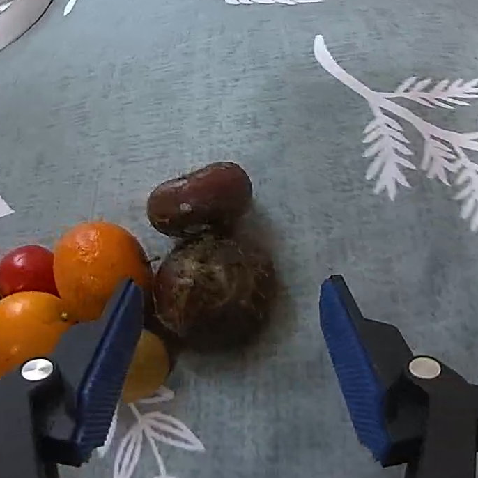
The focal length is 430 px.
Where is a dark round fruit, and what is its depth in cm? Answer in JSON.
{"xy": [213, 287], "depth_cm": 13.2}
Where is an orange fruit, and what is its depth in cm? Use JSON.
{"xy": [93, 256], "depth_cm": 13.9}
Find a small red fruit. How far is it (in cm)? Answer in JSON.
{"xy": [24, 268], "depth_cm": 15.8}
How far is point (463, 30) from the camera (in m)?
0.207
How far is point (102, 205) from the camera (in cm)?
19.6
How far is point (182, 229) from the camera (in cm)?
15.0
